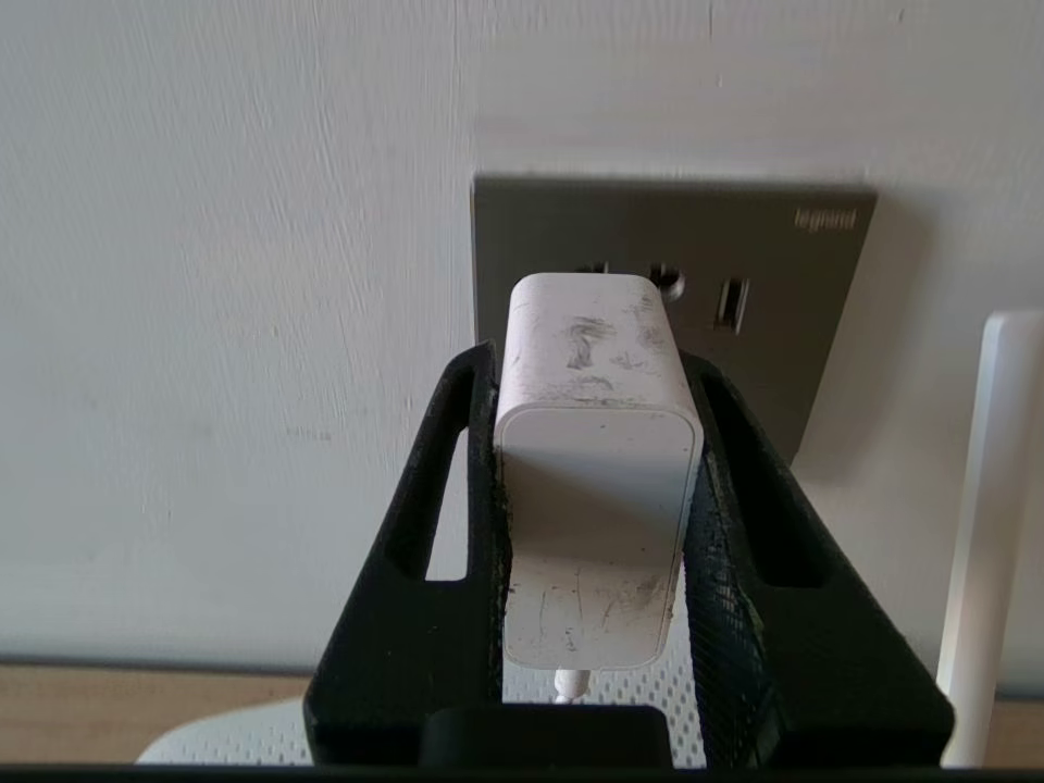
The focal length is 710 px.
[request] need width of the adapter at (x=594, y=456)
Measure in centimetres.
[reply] about 2.7 centimetres
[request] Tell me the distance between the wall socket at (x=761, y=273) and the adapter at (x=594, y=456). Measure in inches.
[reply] about 3.4 inches
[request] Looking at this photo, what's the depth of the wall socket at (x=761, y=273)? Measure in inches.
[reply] about 6.4 inches
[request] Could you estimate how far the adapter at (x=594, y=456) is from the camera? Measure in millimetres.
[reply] about 98 millimetres
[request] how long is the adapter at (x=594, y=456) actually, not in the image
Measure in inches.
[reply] about 2.7 inches
